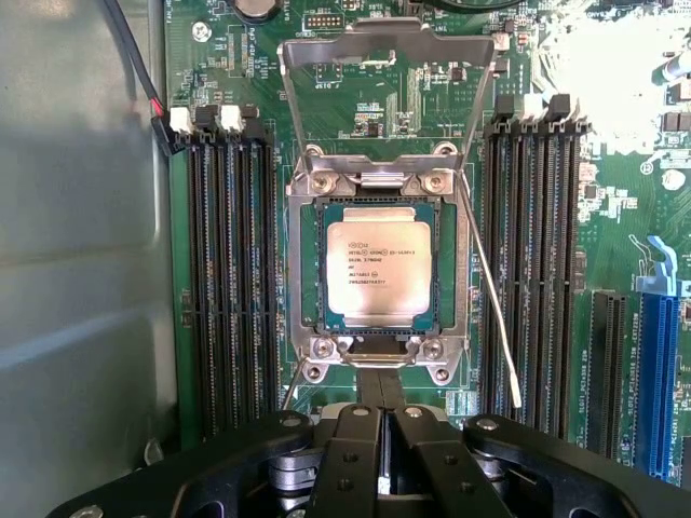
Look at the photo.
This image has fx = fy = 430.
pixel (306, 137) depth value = 0.182 m.
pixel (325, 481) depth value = 0.077 m.
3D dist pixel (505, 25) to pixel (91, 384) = 0.207 m.
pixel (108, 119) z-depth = 0.148 m.
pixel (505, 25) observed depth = 0.172 m.
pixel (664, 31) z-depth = 0.169 m.
